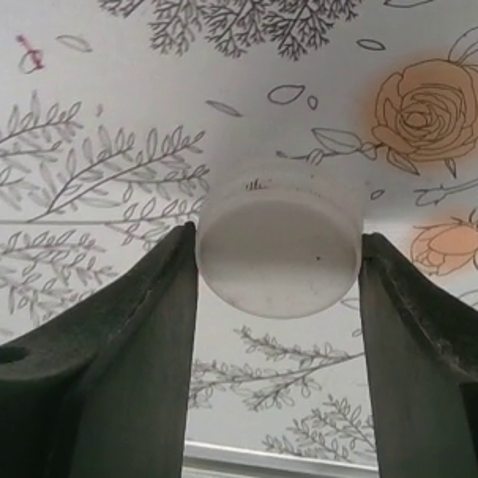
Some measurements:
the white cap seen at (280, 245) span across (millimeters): 37
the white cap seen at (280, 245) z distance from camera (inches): 5.5
